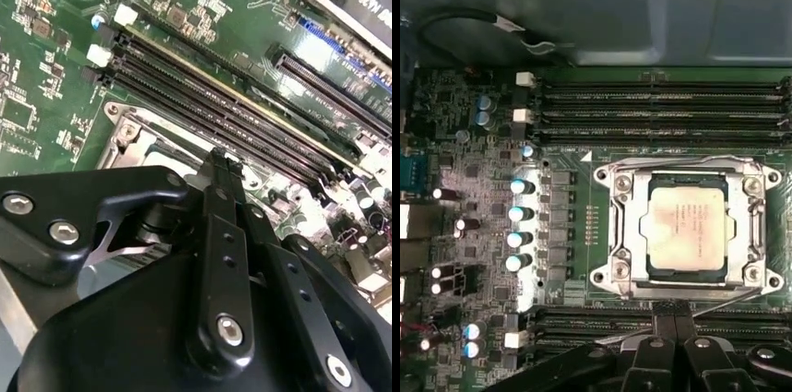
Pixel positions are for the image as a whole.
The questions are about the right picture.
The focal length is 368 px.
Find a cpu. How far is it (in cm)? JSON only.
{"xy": [687, 228], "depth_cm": 19.1}
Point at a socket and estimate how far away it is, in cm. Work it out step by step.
Position in the image: (618, 226)
Opposite edges: (609, 228), (765, 228)
Apparent size = 765 − 609 = 156 px
Physical size ≈ 8.3 cm
Distance from the camera = focal length × physical size ÷ apparent size = 368 × 8.3 ÷ 156 = 19.6 cm
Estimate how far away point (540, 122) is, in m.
0.201
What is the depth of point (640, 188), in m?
0.196
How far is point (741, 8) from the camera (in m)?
0.153
